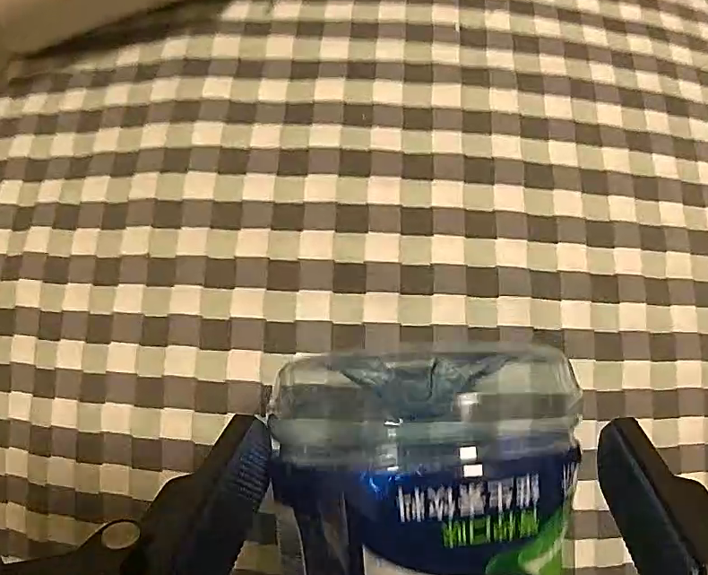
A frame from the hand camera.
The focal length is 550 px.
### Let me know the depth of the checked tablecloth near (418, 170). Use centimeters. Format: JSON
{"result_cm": 17.5}

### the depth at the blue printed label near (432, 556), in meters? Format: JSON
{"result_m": 0.080}

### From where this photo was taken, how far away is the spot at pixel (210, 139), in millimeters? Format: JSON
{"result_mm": 179}

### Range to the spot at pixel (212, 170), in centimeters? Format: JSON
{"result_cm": 17.6}

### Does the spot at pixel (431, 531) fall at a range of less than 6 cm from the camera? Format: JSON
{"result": false}

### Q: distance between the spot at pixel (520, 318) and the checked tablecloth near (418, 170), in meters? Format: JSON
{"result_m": 0.057}

